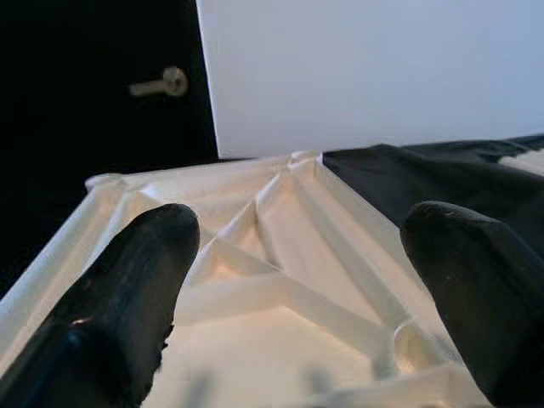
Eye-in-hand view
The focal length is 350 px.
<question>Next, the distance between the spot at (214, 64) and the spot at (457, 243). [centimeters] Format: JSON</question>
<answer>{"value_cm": 63.3}</answer>
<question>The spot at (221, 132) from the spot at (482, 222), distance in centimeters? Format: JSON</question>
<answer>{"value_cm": 63.6}</answer>
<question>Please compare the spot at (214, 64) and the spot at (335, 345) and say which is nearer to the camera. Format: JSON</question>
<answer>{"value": "spot at (335, 345)"}</answer>
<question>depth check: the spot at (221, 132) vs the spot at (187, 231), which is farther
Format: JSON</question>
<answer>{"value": "spot at (221, 132)"}</answer>
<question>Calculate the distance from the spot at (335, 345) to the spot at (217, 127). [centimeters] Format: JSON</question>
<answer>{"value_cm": 52.4}</answer>
